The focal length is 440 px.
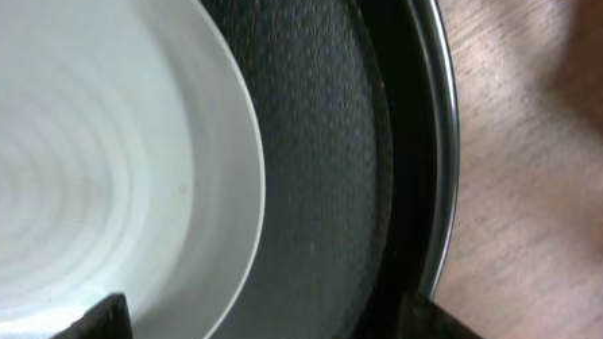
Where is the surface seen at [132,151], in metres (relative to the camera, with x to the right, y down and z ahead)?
(-0.058, -0.006, 0.145)

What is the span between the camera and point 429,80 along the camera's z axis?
0.149 metres

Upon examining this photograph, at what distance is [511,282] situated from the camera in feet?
0.752

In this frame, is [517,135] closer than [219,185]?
No

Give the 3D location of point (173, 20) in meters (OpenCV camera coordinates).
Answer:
(-0.040, -0.046, 0.132)

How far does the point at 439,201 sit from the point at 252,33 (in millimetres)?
93

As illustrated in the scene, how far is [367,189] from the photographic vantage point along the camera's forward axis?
17.8cm

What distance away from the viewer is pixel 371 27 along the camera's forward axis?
5.90 inches

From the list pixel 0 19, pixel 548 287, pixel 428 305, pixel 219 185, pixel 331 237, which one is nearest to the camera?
pixel 428 305

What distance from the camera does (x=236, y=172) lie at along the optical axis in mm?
157

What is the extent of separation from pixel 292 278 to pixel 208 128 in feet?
0.248

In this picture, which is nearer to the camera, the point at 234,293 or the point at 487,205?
the point at 234,293

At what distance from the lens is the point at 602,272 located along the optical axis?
0.245 m

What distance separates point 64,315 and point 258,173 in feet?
0.296

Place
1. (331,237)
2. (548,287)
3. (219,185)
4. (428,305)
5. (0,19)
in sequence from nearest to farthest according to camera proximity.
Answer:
(428,305) < (0,19) < (219,185) < (331,237) < (548,287)

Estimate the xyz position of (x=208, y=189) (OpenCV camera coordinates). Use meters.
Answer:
(-0.034, 0.007, 0.158)

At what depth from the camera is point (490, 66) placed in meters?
0.176

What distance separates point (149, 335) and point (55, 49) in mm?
113

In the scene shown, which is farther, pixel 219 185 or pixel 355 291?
pixel 355 291

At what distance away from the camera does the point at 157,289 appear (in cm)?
16.7

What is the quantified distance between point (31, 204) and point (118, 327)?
0.079 metres

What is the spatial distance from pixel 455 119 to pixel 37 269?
15.7 cm

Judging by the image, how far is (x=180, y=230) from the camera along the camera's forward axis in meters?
0.161
